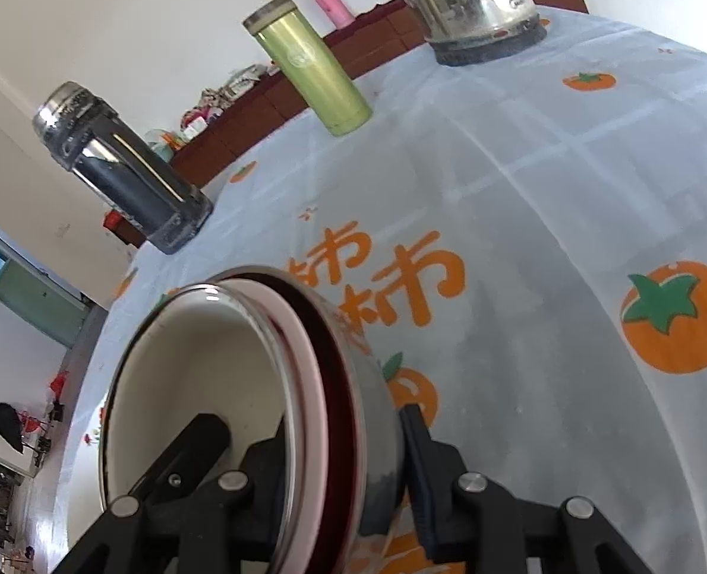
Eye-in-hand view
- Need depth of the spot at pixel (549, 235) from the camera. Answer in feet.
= 0.6
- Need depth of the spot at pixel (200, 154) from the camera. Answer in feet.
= 6.9
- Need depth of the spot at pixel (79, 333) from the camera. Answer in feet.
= 14.9
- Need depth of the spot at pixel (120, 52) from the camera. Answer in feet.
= 5.8
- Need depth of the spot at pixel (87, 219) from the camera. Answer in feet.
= 8.8
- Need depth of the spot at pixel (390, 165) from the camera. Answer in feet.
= 1.0
